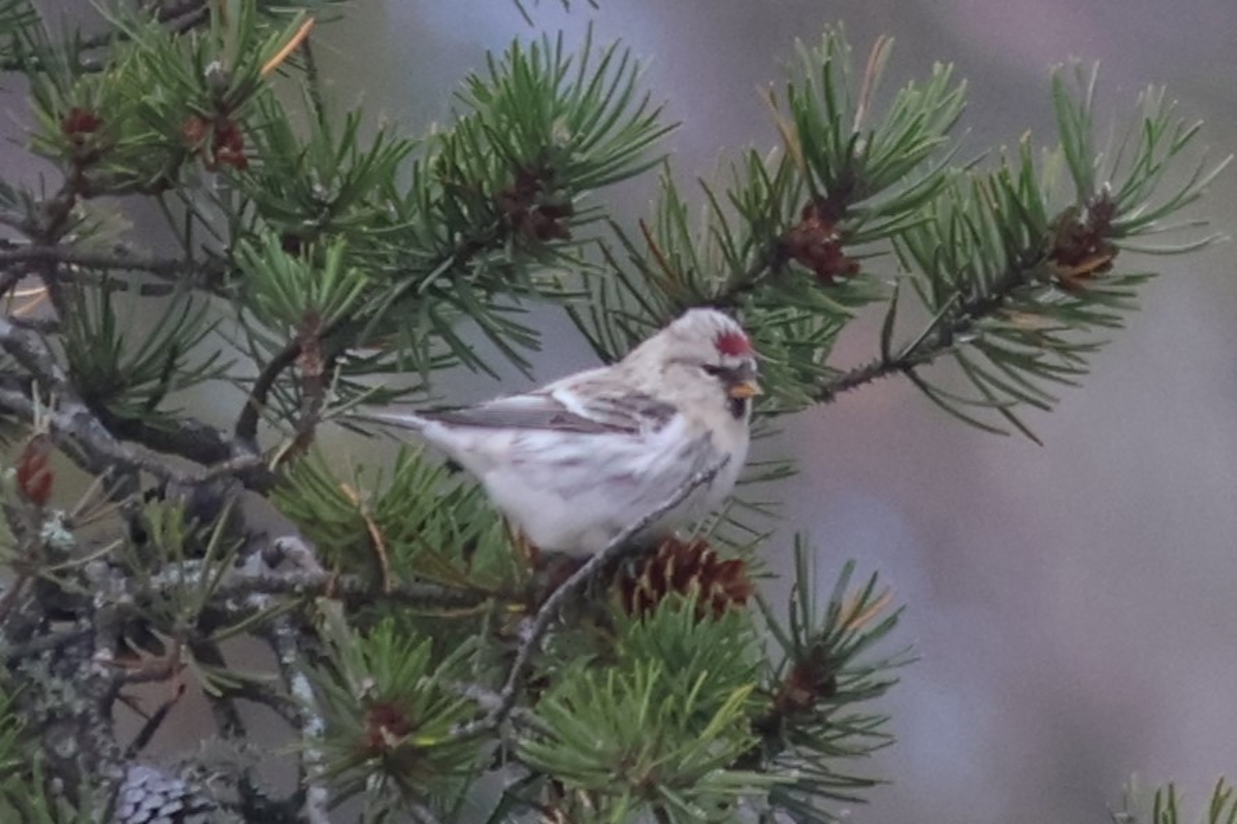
[INFO] the pine branch at (570, 592) span across (millimetres): 4
[INFO] farther one between the bird and the pine branch at (570, 592): bird
[INFO] length (the pine cone at (687, 578)) (millimetres): 36
[INFO] true distance the bird at (609, 437) to the pine branch at (570, 592) (millimetres): 250
